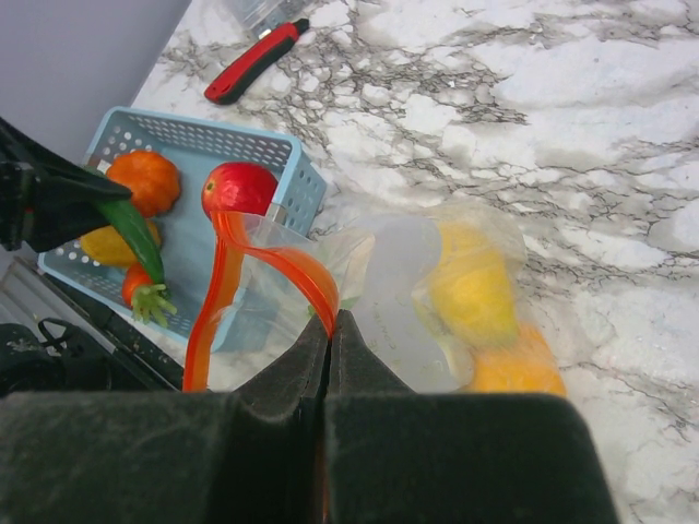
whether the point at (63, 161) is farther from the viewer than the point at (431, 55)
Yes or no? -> no
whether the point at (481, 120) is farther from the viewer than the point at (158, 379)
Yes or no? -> no
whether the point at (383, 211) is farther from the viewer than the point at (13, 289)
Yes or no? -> no
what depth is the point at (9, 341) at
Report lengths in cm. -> approximately 40.9cm
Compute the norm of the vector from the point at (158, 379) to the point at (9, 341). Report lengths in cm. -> approximately 14.7cm
